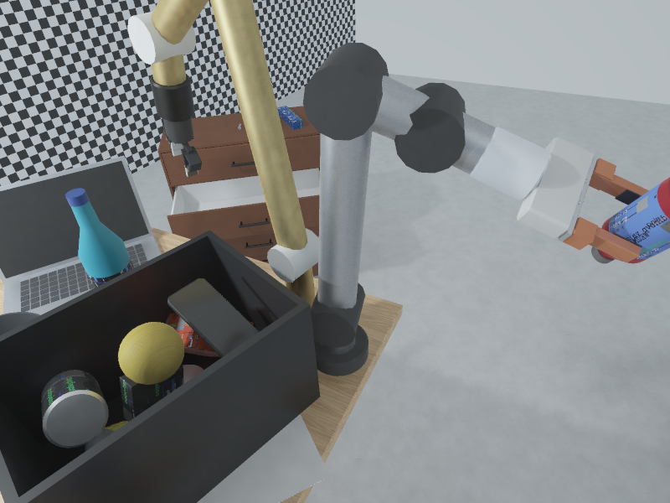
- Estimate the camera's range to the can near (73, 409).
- 57.3cm
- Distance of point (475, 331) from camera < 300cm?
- yep
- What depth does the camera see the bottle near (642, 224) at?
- 50.6cm
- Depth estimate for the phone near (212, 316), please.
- 66.3cm
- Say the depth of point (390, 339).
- 205.0cm
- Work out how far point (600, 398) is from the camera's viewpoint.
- 177.4cm
